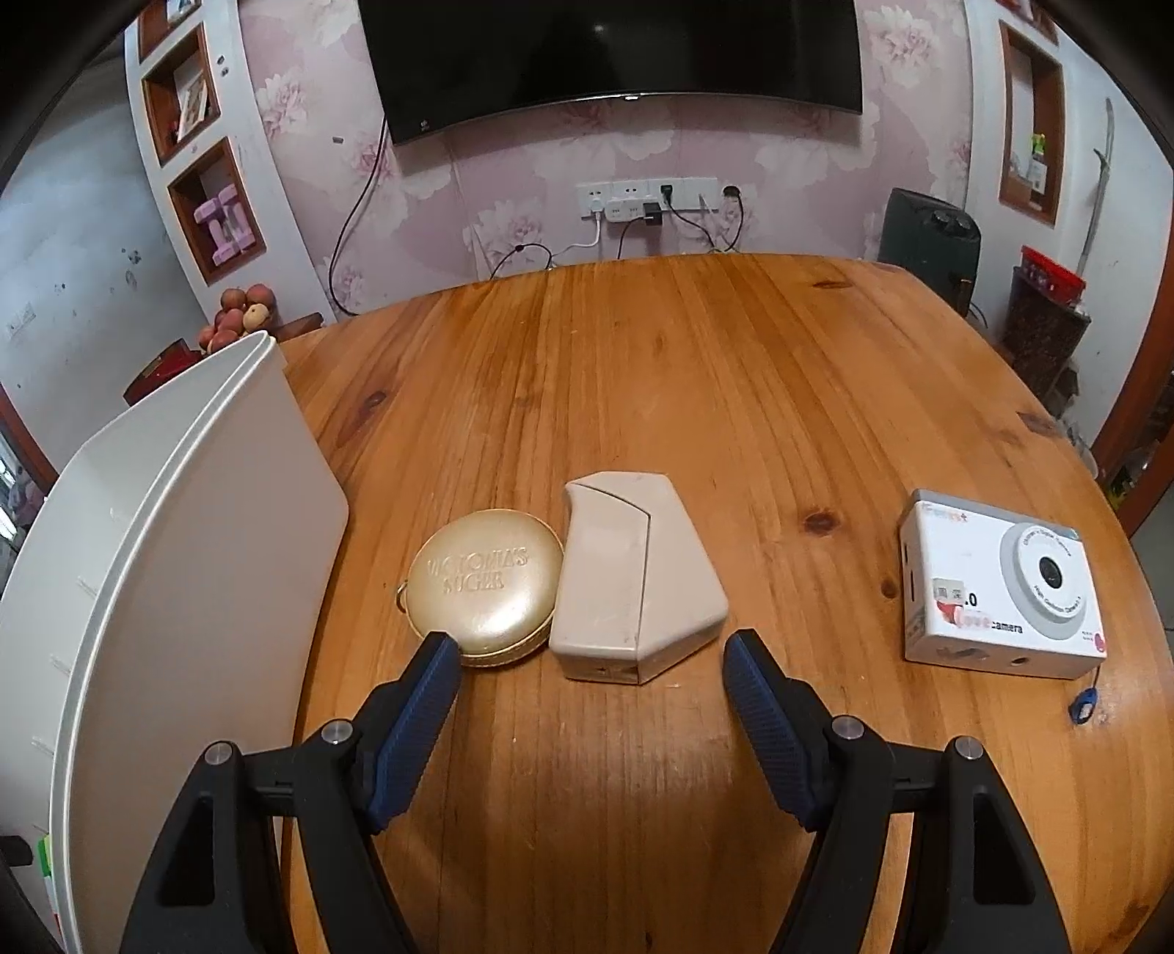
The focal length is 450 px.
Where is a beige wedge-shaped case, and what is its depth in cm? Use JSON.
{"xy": [632, 580], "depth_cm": 11.9}
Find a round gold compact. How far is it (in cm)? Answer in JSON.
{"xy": [485, 580], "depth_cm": 13.3}
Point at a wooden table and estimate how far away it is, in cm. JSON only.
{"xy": [661, 382], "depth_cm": 21.3}
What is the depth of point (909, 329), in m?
0.230
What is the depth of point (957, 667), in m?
0.107
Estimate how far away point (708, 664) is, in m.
0.126
